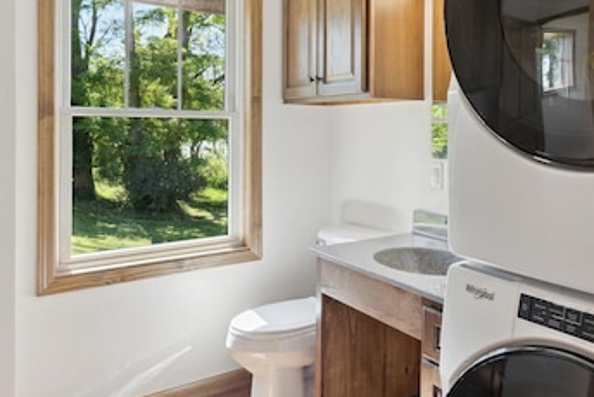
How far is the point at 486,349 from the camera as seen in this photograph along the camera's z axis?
922 mm

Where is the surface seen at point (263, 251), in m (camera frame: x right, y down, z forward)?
(-0.16, 0.27, 2.98)

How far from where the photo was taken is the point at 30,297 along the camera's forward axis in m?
2.50

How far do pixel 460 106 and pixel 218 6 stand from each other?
219cm

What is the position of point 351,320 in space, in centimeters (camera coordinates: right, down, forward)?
(23, 48, 220)

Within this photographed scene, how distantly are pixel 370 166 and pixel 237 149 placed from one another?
722 mm

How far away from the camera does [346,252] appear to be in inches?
82.7

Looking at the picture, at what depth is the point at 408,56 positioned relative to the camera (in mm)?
2333

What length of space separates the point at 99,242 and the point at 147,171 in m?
0.38

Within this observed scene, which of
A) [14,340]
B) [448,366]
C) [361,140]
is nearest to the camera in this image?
[448,366]

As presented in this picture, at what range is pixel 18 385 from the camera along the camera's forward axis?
251cm

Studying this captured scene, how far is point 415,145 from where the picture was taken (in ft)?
8.19

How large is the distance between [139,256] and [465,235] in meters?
2.10

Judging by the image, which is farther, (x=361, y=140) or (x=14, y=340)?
(x=361, y=140)

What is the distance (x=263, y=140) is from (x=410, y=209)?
0.89 meters

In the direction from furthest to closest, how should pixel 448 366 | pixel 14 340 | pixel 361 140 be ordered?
pixel 361 140 → pixel 14 340 → pixel 448 366

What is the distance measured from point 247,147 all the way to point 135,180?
56cm

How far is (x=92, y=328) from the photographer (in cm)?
263

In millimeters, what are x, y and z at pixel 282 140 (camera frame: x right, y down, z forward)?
(-70, -324, 2971)

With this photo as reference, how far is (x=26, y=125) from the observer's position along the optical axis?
2417mm

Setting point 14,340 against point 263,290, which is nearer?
point 14,340

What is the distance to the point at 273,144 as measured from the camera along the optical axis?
9.67 feet
